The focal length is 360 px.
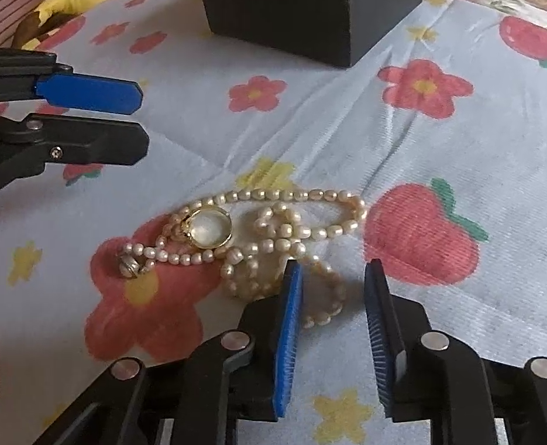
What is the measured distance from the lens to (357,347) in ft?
0.383

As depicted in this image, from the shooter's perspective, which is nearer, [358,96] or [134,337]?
[134,337]

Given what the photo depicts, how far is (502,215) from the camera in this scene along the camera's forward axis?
0.132 meters

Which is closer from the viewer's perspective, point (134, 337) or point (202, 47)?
point (134, 337)

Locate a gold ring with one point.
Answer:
[209,228]

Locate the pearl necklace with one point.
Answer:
(271, 233)

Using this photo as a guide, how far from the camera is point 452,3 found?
240mm

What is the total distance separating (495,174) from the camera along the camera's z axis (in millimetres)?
143

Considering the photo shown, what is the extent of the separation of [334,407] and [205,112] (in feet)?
0.540

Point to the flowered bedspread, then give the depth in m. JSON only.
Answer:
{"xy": [539, 152], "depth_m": 0.145}

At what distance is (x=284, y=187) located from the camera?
159 millimetres

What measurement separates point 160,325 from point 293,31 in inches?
7.12

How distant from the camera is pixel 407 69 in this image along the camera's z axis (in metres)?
0.194

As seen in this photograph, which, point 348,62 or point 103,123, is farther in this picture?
point 348,62

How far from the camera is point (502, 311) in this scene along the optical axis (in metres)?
0.111

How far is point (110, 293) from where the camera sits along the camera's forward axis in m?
0.144

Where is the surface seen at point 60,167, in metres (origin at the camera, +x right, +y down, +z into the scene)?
(-0.135, -0.030, 0.196)

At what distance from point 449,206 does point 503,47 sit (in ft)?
0.522

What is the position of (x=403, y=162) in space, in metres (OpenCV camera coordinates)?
(0.059, -0.027, 0.156)

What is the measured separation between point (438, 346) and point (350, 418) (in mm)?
49
